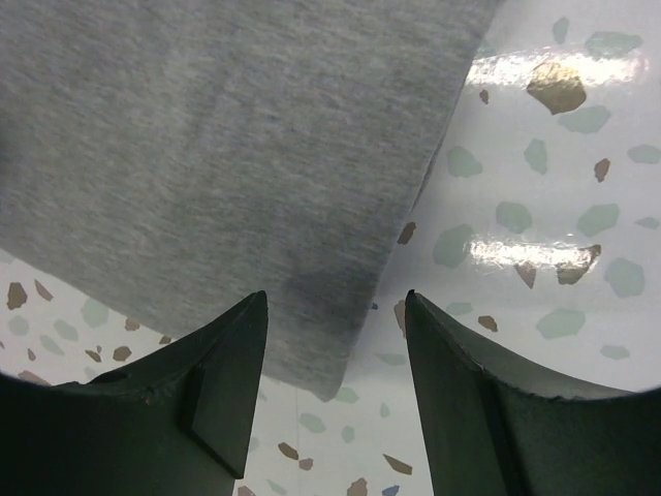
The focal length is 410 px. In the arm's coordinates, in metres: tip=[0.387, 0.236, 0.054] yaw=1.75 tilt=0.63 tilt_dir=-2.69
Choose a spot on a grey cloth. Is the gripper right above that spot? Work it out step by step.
Grey cloth: at (205, 152)
Where the gripper would land: (344, 286)
Error right in the picture: about -0.054 m
Error up in the picture: about 0.054 m
Picture right, in the arm's axes = (cos(yaw), sin(yaw)) = (cos(1.75), sin(1.75)) = (-0.178, 0.984)
Picture up, in the arm's axes = (-sin(yaw), cos(yaw)) = (-0.984, -0.178)
Move = error right * picture right + error up * picture up = -0.054 * (-0.178, 0.984) + 0.054 * (-0.984, -0.178) = (-0.044, -0.063) m
Target = tip + move = (0.387, 0.236) + (-0.044, -0.063) = (0.343, 0.173) m
Length of the move = sqrt((-0.044)^2 + (-0.063)^2) = 0.077 m
Lined up (within 0.02 m)? 0.077 >= 0.02, so no
